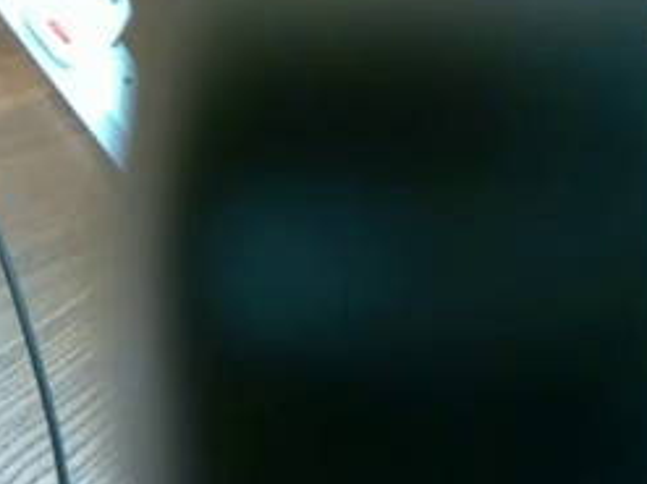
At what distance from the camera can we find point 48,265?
0.527 m

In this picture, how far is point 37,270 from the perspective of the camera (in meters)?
0.519

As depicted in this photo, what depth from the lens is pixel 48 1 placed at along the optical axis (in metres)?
0.527

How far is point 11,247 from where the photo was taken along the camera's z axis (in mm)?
510

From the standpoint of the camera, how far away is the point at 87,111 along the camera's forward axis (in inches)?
23.01

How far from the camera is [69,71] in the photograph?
0.572 metres

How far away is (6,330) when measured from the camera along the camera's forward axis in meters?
0.491

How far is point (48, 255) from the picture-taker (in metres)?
0.529

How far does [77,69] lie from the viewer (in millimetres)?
567
